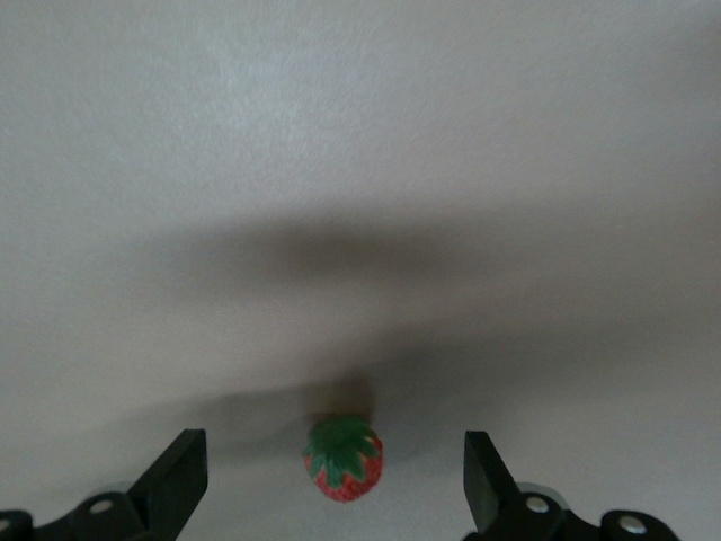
> How far back from the lens is the spot at pixel <174, 148> in millimetres?
156
> How far is it from the spot at pixel <174, 148> over to the spot at pixel <356, 366> in millimetres?
109
> Say the depth of the spot at pixel <356, 366>. In millimetres, please.
181
> Who's closer to the camera, the spot at pixel <45, 211> or the spot at pixel <642, 307>?
spot at pixel <45, 211>
> For this photo, is the spot at pixel <135, 397> or the spot at pixel <596, 490> closer to the camera?
spot at pixel <135, 397>
> Is the spot at pixel <41, 420> less than 400 mm from the camera?
Yes.
